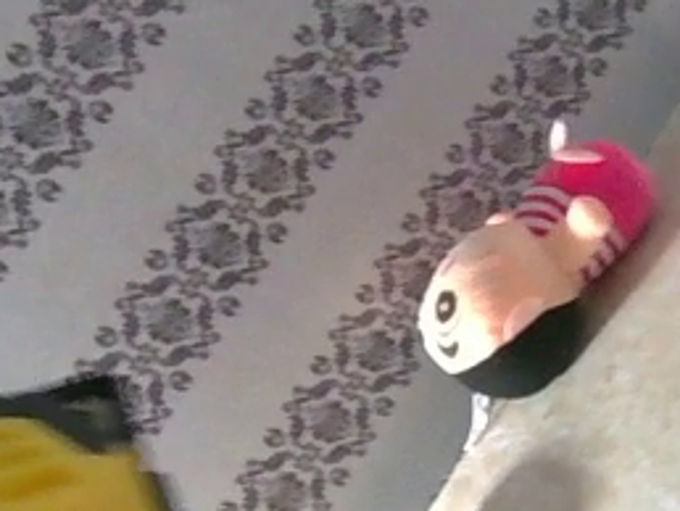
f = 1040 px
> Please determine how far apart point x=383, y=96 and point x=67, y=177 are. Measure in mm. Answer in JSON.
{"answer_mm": 218}
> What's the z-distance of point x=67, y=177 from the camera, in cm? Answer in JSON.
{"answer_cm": 68.0}
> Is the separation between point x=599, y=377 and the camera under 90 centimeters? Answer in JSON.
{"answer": true}
